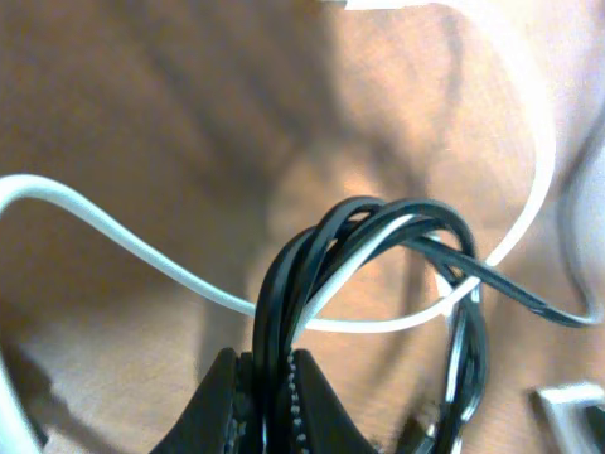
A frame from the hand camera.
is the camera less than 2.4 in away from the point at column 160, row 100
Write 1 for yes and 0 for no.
0
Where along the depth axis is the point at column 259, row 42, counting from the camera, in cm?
10.6 cm
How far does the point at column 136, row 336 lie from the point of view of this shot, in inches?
4.1 in
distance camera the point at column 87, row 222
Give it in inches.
3.5 in
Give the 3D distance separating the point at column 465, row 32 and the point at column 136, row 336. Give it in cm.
15.9 cm
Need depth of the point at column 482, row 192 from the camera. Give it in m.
0.202 m
